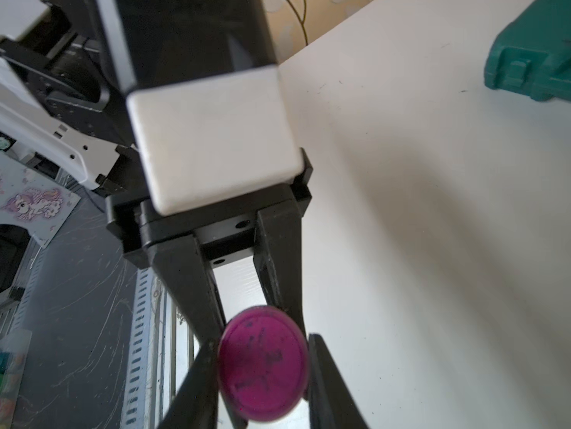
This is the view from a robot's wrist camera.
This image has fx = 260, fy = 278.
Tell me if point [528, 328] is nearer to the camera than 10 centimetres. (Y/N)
N
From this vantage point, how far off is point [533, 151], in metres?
Approximately 0.286 metres
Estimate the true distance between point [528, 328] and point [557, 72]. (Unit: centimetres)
Approximately 22.6 centimetres
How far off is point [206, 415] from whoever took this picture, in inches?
Approximately 2.9 inches
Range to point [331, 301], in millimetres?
Approximately 293 millimetres
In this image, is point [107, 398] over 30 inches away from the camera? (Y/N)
N
